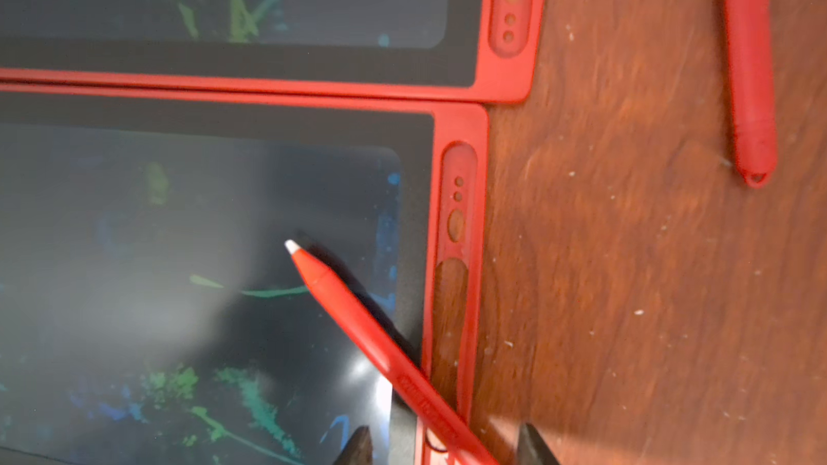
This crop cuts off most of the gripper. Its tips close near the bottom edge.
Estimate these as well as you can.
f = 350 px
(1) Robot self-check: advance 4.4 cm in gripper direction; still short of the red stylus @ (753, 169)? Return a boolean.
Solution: False
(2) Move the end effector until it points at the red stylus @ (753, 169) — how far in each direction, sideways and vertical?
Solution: Right 7.4 cm; up 6.7 cm.
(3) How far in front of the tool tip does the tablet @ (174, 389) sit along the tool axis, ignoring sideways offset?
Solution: 2.5 cm.
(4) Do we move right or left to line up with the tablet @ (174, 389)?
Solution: Left.
